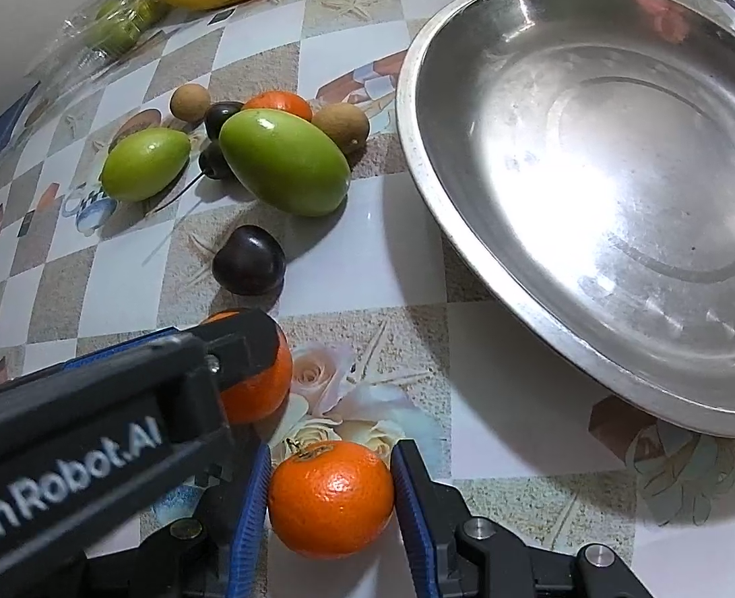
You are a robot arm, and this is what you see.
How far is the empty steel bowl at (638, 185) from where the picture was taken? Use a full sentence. The depth of the empty steel bowl at (638, 185) is 14.4 centimeters.
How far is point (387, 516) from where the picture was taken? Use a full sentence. The depth of point (387, 516) is 10.1 centimeters.
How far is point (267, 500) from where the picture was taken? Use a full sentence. The depth of point (267, 500) is 9.9 centimeters.
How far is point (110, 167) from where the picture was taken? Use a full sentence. The depth of point (110, 167) is 18.8 centimeters.
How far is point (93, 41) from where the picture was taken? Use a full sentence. The depth of point (93, 41) is 29.6 centimeters.
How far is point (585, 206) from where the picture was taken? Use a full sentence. The depth of point (585, 206) is 14.7 centimeters.
